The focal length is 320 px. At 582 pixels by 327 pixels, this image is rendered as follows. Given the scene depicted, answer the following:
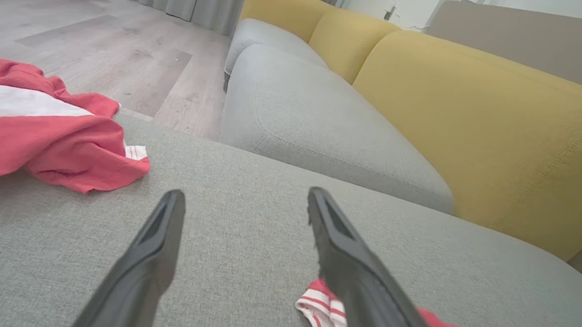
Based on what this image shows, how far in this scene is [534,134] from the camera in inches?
30.87

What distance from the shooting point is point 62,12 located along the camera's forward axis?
1867mm

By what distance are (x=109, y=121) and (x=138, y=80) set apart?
1.37 m

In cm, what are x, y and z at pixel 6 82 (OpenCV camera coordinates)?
(-23.9, -6.9, 23.3)

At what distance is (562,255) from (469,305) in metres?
0.71

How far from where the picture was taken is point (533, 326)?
380mm

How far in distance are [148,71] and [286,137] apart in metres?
1.26

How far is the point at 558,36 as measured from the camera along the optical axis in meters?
1.16

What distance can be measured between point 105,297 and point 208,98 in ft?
5.49

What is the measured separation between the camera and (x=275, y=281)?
0.27 metres

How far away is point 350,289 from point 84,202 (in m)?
0.25

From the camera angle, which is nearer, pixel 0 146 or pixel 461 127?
pixel 0 146

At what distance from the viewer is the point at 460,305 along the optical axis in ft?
1.15

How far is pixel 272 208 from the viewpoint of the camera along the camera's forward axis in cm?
35.5

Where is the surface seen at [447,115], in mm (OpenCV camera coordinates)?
(472, -146, 1046)

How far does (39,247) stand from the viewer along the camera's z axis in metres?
0.20

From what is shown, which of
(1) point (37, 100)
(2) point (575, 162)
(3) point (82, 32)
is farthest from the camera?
(3) point (82, 32)

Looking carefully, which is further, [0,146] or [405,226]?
[405,226]

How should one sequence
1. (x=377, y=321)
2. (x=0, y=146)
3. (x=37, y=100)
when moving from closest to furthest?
(x=377, y=321) < (x=0, y=146) < (x=37, y=100)

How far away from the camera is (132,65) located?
62.71 inches

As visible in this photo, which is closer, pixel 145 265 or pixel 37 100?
pixel 145 265

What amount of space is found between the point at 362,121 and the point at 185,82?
1.14m

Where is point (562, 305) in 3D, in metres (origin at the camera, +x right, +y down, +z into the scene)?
(0.368, 0.195, 0.464)
